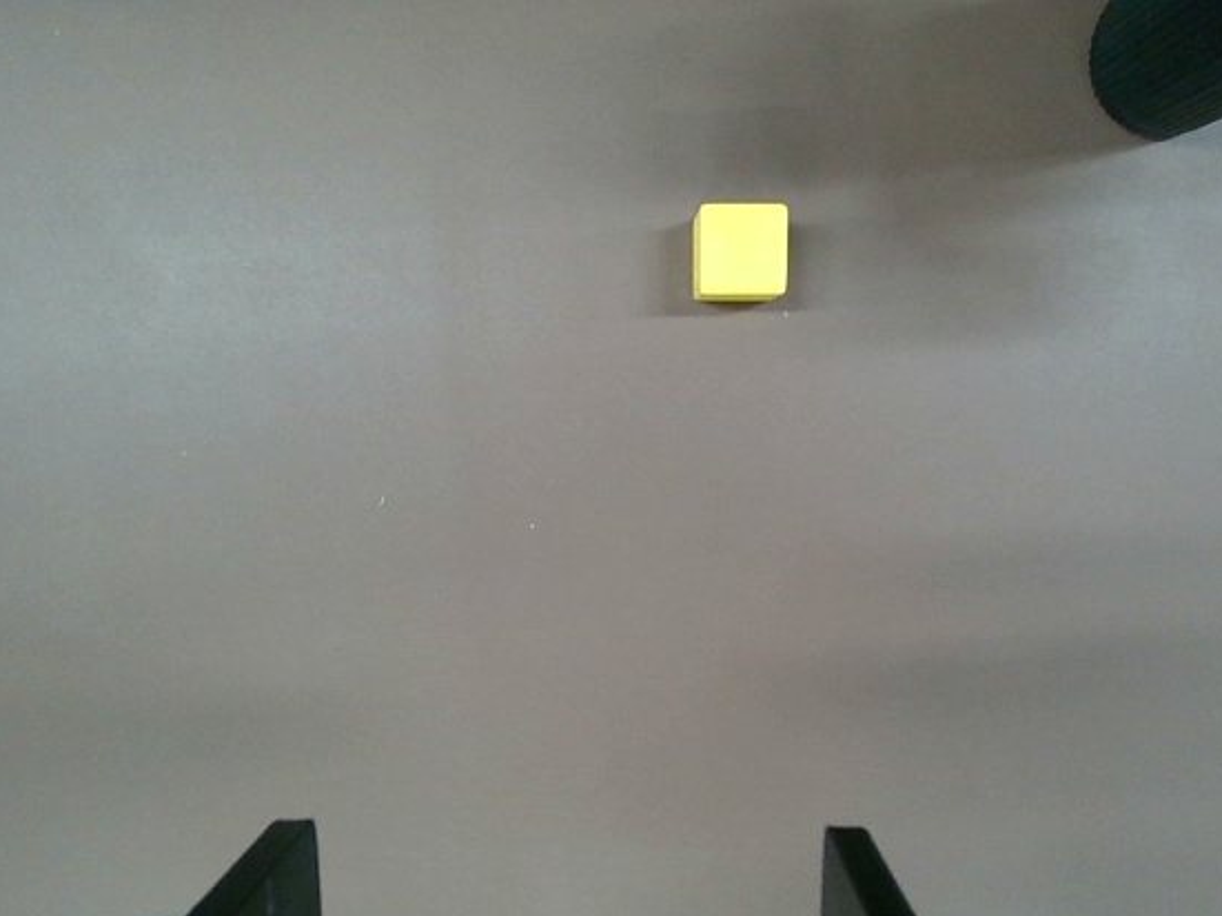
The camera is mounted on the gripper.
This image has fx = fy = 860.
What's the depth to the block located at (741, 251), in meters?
0.479
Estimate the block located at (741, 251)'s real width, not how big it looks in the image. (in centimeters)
5.5
